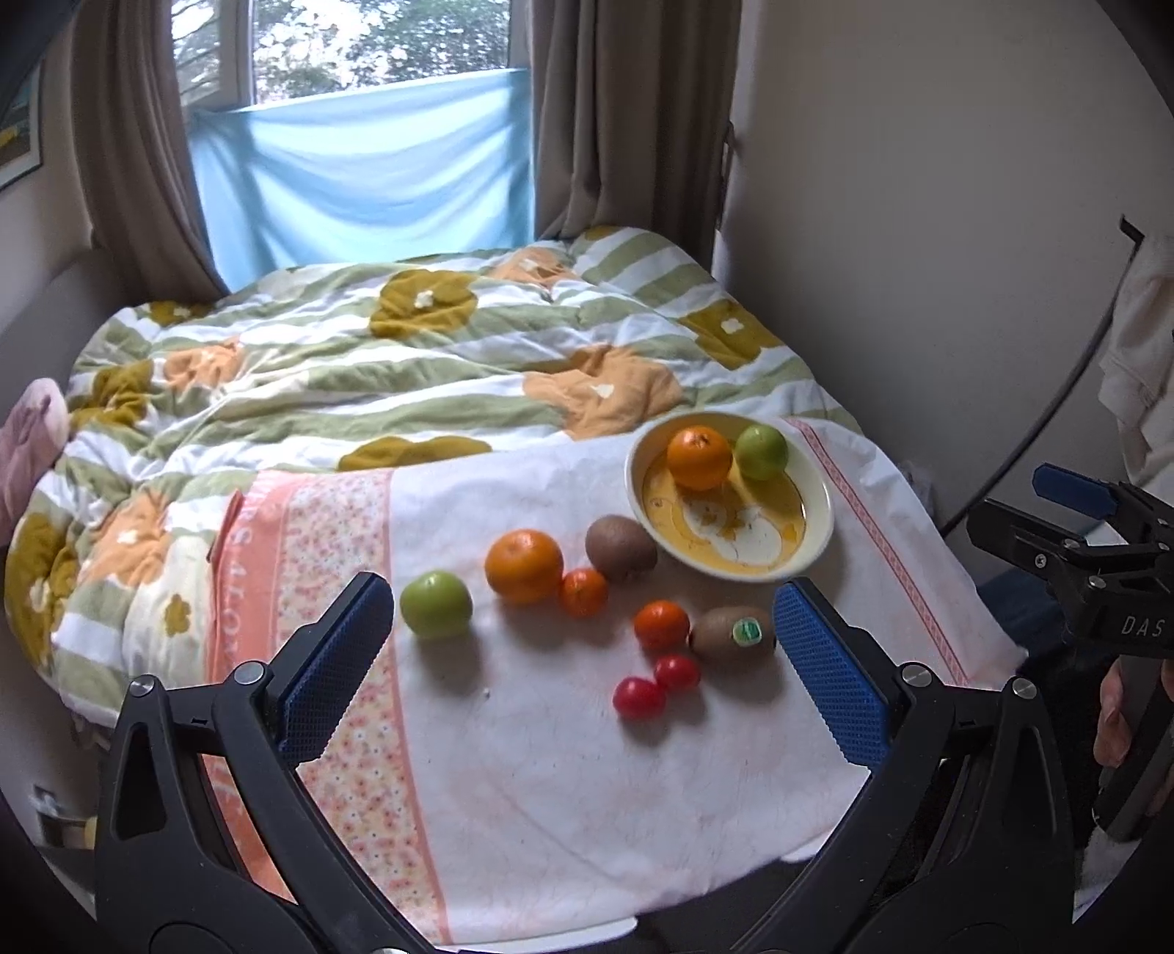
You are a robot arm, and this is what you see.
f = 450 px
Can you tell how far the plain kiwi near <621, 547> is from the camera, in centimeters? 33.3
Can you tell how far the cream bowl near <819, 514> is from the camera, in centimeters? 37.7
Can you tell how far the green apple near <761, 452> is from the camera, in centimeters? 39.8
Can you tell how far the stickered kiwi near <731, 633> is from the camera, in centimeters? 28.4
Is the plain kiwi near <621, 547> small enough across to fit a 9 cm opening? yes
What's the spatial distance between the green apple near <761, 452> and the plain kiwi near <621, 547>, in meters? 0.168
